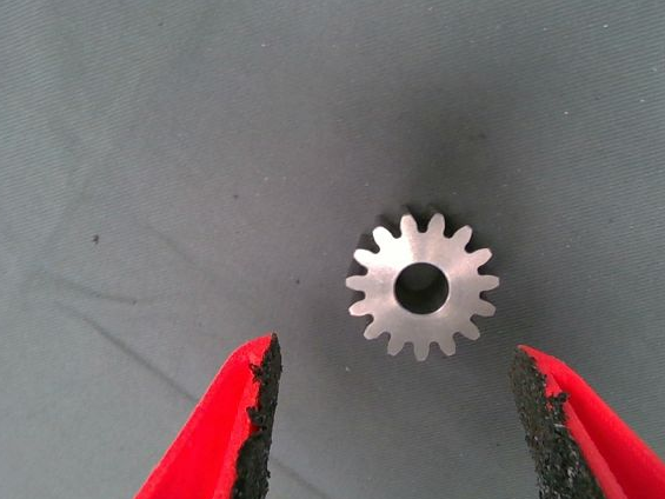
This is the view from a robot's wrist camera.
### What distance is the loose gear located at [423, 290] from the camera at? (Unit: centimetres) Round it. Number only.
15

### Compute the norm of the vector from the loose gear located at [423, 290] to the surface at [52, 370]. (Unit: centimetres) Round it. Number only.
14

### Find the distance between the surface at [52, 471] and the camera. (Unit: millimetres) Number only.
180

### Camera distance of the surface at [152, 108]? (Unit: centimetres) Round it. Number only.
15

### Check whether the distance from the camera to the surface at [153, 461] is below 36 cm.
yes

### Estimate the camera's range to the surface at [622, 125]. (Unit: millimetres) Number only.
132

